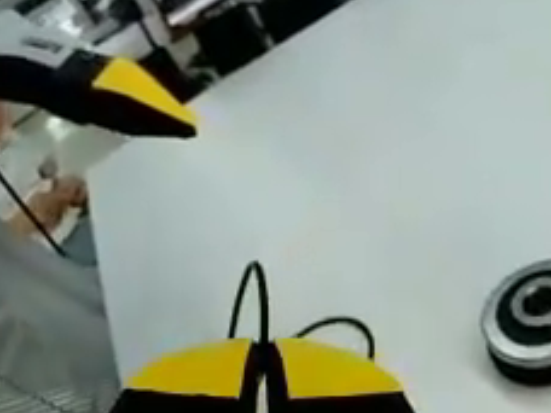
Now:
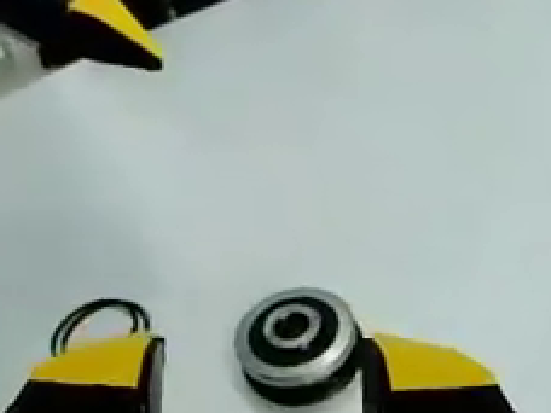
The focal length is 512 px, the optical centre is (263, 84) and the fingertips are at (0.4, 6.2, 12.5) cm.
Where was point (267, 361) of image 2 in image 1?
[518, 341]
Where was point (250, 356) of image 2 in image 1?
[500, 338]
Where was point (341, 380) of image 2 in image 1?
out of view
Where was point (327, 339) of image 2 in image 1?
out of view
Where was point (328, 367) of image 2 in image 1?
out of view
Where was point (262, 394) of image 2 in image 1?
[511, 378]
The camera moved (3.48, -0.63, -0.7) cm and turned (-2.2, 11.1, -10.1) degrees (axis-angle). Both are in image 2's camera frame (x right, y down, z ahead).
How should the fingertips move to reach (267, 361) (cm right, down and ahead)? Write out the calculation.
In image 1: (518, 341)
Lens distortion: too large to triangulate
Estimated depth ≈ 14.9 cm
Right of the camera ≈ 0.1 cm
Down from the camera ≈ 9.0 cm
From the fingertips = (right, down, depth) − fingertips = (0.1, 9.0, 14.9) − (0.4, 6.2, 12.5) = (-0.3, 2.8, 2.4) cm
Would closing now pinch that exact spot? no
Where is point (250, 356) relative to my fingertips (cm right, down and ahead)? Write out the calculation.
In image 1: (500, 338)
Lens distortion: too large to triangulate
Estimated depth ≈ 15.3 cm
Right of the camera ≈ -0.4 cm
Down from the camera ≈ 9.0 cm
From the fingertips = (right, down, depth) − fingertips = (-0.4, 9.0, 15.3) − (0.4, 6.2, 12.5) = (-0.8, 2.8, 2.8) cm
Would closing now pinch that exact spot? no
